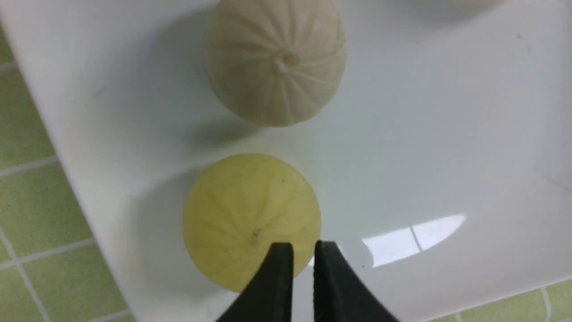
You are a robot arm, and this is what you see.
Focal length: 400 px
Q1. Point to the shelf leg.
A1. This image doesn't seem to have a shelf leg in it.

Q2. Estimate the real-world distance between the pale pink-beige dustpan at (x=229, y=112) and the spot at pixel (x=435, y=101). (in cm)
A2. I'd need a view that shows the pale pink-beige dustpan, and this one doesn't.

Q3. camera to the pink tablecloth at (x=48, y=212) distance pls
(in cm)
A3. I can't spot any pink tablecloth.

